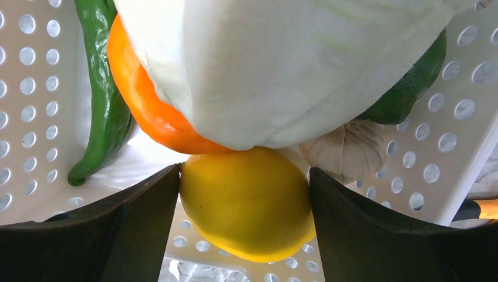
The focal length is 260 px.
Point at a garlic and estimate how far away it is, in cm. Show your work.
Location: (346, 152)
Edge pixels: (318, 167), (384, 137)
Span in the image = √((384 - 318)² + (167 - 137)²) = 72 px
Real span ≈ 3.8 cm
Distance from the camera = focal length × real span / span in the image = 260 × 3.8 / 72 = 13.7 cm
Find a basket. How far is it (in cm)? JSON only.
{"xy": [440, 145], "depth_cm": 11.2}
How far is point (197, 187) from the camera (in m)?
0.13
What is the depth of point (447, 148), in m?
0.11
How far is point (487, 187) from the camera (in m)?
0.19
